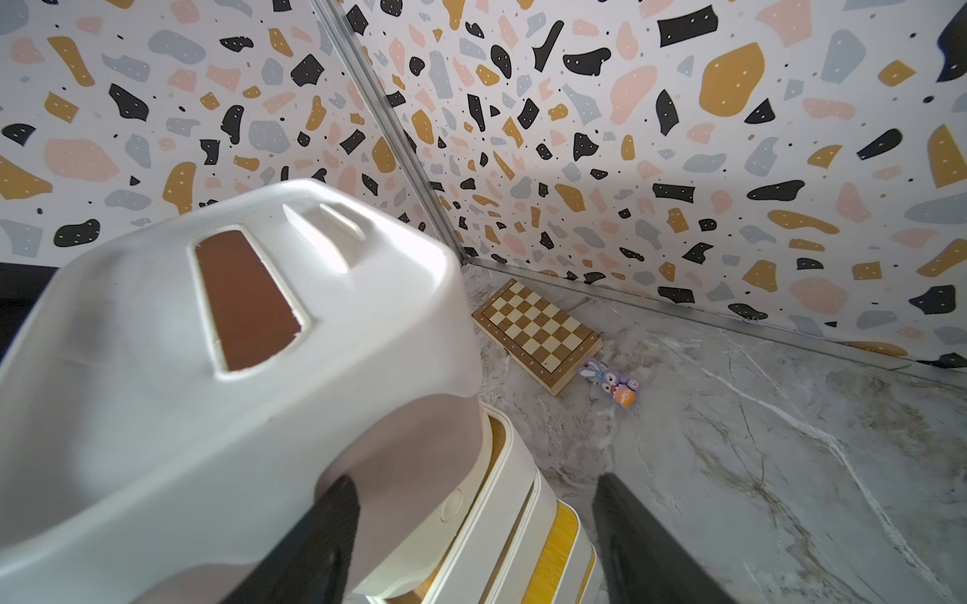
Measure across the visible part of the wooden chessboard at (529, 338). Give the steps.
Physical size ≈ 12.1 cm
Edge pixels: (512, 357), (558, 308)
Size in pixels = √((558 − 512)² + (357 − 308)²) = 67 px
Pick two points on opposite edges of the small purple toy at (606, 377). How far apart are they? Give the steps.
Physical size ≈ 8.8 cm
Edge pixels: (586, 363), (635, 397)
Size in pixels = √((635 − 586)² + (397 − 363)²) = 60 px
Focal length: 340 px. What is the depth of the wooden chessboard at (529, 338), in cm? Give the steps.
Distance = focal length × physical size ÷ size in pixels = 340 × 12.1 ÷ 67 = 61.4 cm
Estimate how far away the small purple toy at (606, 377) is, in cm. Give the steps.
Distance = focal length × physical size ÷ size in pixels = 340 × 8.8 ÷ 60 = 49.9 cm
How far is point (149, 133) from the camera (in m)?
0.48
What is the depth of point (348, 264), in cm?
13.3
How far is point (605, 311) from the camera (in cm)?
62.7
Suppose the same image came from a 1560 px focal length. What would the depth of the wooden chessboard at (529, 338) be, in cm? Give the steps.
Distance = focal length × physical size ÷ size in pixels = 1560 × 12.1 ÷ 67 = 281.7 cm
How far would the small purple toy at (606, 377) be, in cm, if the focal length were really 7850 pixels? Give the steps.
Distance = focal length × physical size ÷ size in pixels = 7850 × 8.8 ÷ 60 = 1151.3 cm
